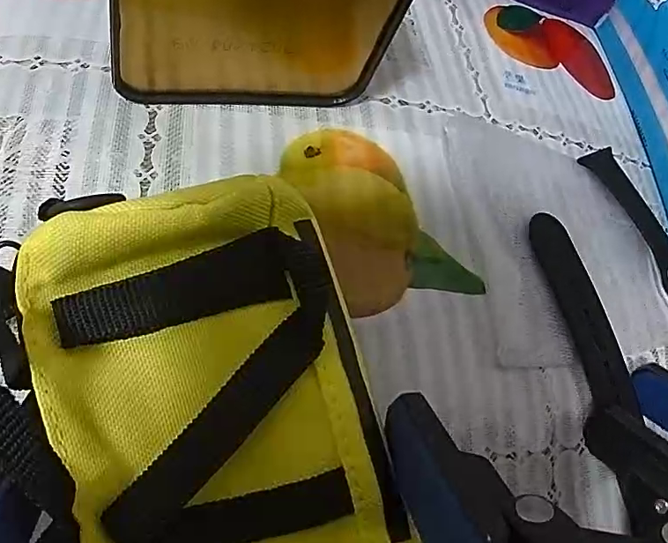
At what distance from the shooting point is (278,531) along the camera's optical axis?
0.098m

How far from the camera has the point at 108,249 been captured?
10.2cm

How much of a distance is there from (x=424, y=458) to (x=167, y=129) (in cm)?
11.7

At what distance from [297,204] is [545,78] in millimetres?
171

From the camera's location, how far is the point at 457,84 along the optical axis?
20.3 cm

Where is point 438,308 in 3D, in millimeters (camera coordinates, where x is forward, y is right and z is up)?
(157, 31, -11)

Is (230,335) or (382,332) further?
(382,332)

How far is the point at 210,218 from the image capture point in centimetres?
10.8

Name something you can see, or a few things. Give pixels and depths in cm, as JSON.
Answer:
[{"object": "yellow pouch", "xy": [226, 431], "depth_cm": 10.1}]

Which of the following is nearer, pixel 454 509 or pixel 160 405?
pixel 454 509

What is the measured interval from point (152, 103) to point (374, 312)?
9.2 centimetres

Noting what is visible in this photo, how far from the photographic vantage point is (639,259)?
200mm

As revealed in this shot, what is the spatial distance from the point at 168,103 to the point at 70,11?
5.7 cm

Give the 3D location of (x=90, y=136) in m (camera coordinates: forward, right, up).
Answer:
(0.144, -0.070, 0.040)

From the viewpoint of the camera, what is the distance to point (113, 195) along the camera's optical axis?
130mm

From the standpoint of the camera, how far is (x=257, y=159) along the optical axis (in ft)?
0.521

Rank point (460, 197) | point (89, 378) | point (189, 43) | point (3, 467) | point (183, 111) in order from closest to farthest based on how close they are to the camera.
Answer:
1. point (3, 467)
2. point (89, 378)
3. point (189, 43)
4. point (183, 111)
5. point (460, 197)

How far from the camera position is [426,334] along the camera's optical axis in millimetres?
152
